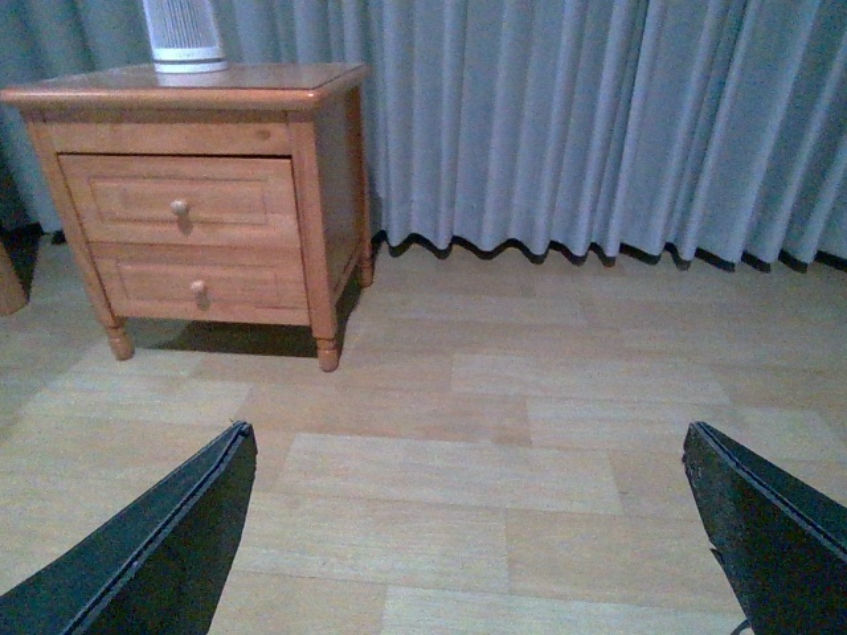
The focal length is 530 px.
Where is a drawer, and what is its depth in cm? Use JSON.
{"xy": [130, 199], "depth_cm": 81.9}
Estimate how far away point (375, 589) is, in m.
0.63
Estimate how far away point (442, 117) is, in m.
1.14
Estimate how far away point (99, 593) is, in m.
0.06
